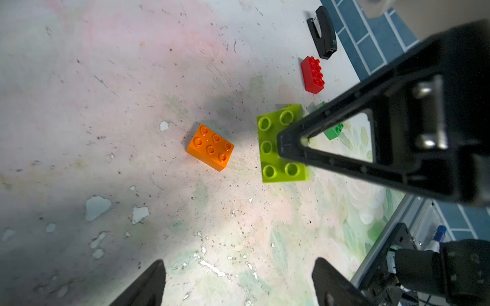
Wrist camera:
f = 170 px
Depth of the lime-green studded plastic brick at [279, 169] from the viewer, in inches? 4.5 inches.
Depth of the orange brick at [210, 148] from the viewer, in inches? 7.7 inches.
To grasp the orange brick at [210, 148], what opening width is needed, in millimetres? 45 millimetres.
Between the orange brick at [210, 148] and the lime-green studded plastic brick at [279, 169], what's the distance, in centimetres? 10.3 centimetres.
